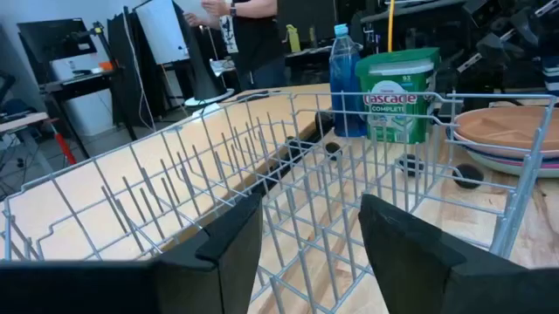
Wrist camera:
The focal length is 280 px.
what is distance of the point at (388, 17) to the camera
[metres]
1.023
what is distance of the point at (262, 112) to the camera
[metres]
1.179
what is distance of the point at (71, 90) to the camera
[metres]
2.565
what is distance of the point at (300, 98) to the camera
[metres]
1.260
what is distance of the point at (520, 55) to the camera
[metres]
0.473
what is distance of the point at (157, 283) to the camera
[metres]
0.035
